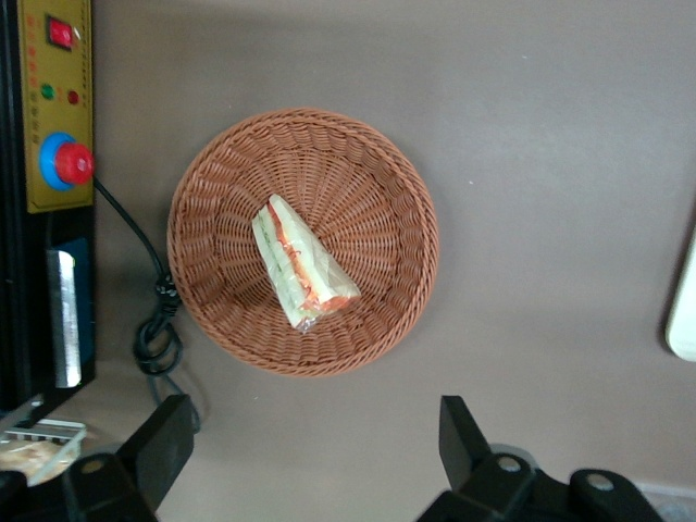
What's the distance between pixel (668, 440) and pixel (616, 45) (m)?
0.492

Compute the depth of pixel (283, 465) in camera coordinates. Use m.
0.582

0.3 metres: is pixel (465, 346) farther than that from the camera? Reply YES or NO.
YES

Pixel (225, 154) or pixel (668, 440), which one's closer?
pixel (225, 154)

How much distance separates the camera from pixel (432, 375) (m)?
0.540

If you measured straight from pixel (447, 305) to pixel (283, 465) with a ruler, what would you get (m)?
0.319

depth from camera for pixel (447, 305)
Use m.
0.517

